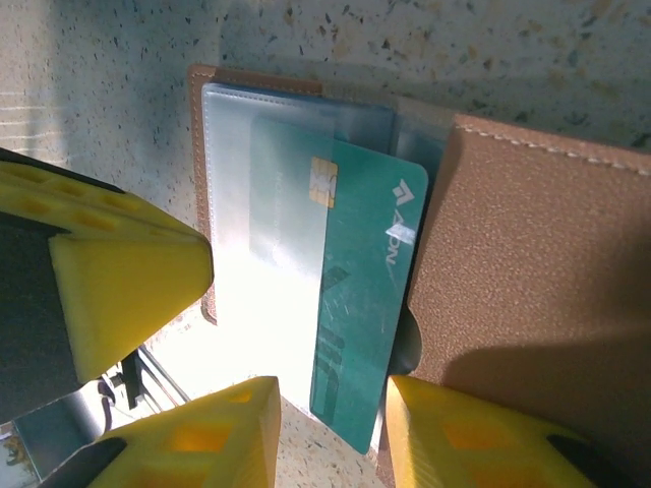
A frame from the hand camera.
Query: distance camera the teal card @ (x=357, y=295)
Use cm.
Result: 9.7 cm.
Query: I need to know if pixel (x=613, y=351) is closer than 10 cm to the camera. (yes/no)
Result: Yes.
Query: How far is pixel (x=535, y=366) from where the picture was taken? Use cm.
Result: 7.1 cm.
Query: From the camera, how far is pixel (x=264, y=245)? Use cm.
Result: 11.8 cm.
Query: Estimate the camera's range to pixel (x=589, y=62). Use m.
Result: 0.065 m.
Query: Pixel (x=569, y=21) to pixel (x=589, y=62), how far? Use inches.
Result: 0.3 in.
